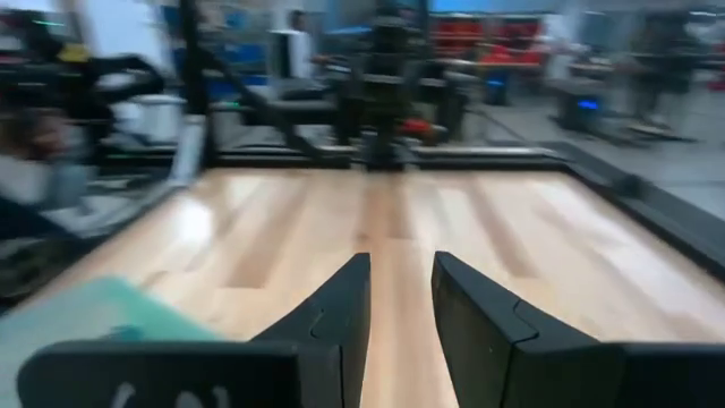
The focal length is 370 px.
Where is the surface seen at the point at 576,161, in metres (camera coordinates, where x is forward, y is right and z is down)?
(0.697, 0.401, -0.083)

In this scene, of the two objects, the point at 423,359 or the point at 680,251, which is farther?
the point at 680,251

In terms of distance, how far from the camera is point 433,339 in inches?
12.20

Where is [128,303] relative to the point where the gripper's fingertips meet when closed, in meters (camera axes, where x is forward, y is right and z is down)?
(0.198, -0.213, 0.065)

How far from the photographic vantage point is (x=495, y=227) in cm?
49.0

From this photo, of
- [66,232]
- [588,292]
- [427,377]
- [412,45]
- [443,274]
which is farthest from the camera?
[412,45]

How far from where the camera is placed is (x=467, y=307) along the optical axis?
0.07 m

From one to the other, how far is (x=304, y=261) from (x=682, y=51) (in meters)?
4.45

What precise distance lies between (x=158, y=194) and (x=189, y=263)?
0.24 m

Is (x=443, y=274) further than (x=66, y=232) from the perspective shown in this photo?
No

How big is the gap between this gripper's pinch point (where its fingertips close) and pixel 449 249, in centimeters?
34.5

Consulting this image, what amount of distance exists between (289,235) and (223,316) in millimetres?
156

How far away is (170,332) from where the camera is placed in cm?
28.1

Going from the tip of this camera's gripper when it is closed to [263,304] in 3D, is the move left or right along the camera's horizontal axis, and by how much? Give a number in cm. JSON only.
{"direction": "left", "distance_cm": 11.0}

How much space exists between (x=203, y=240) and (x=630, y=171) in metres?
0.67

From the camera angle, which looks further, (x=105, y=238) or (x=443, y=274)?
(x=105, y=238)

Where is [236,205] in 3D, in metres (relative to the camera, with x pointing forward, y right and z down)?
(0.558, -0.199, 0.001)

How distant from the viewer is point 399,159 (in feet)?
2.33

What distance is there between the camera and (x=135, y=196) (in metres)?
0.58

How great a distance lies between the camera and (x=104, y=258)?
1.393 feet

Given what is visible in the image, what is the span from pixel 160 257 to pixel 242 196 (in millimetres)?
185

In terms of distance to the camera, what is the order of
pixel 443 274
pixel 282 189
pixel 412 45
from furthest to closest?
pixel 282 189 → pixel 412 45 → pixel 443 274

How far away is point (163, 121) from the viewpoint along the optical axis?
74.7 cm

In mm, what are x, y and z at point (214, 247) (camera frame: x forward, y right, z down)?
(447, -186, 52)

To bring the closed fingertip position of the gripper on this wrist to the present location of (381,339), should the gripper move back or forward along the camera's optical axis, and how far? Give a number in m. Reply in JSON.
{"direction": "forward", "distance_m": 0.201}

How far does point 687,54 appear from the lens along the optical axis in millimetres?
3335
